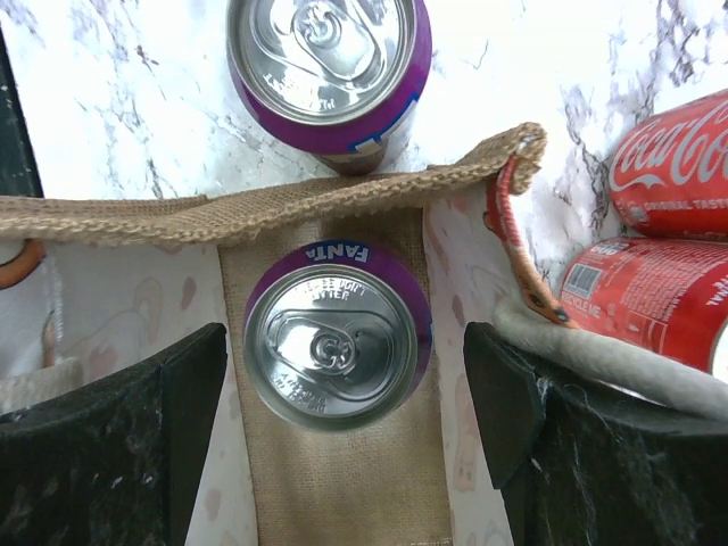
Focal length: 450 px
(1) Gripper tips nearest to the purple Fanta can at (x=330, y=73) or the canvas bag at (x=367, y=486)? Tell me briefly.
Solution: The purple Fanta can — that one's closer.
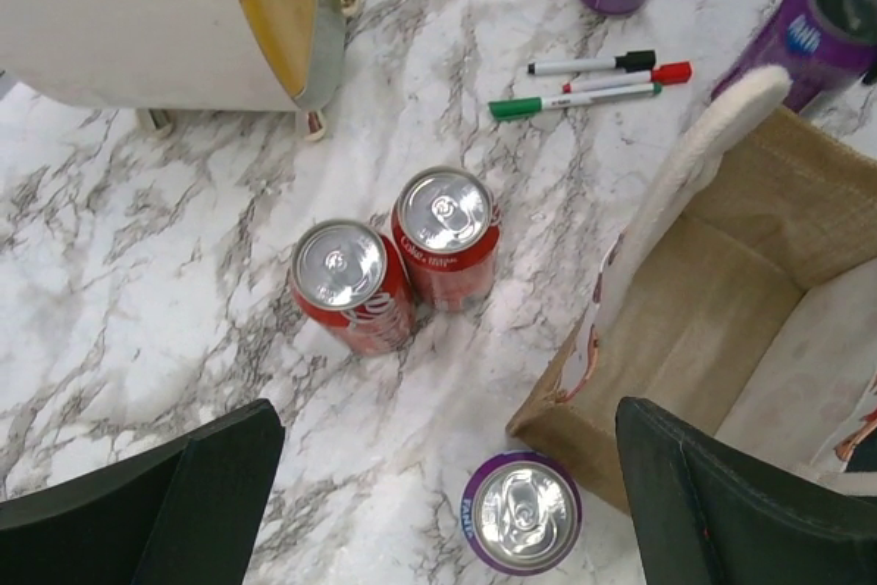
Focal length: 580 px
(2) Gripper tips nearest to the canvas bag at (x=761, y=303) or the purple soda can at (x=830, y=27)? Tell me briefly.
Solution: The purple soda can — that one's closer.
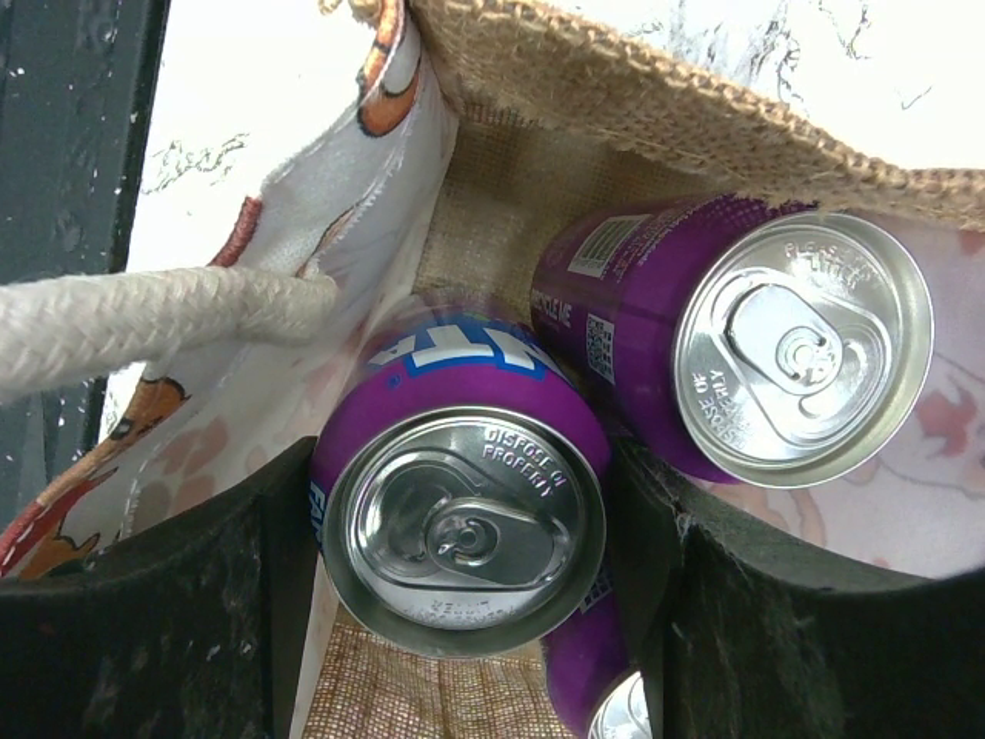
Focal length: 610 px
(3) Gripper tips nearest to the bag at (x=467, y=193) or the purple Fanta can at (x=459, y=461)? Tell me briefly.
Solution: The purple Fanta can — that one's closer.
